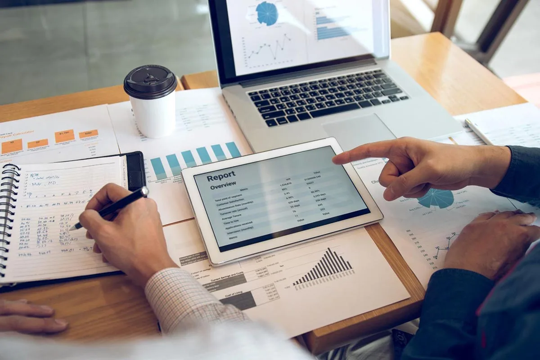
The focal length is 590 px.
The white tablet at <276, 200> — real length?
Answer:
About 9.4in
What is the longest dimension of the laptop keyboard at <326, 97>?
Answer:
About 9.5in
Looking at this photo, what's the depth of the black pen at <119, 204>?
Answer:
About 29.5in
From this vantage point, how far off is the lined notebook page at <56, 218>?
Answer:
About 30.6in
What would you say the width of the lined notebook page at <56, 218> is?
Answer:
About 6.3in
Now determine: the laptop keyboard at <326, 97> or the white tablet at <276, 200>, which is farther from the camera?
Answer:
The laptop keyboard
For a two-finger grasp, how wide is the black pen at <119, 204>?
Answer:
About 0.4in
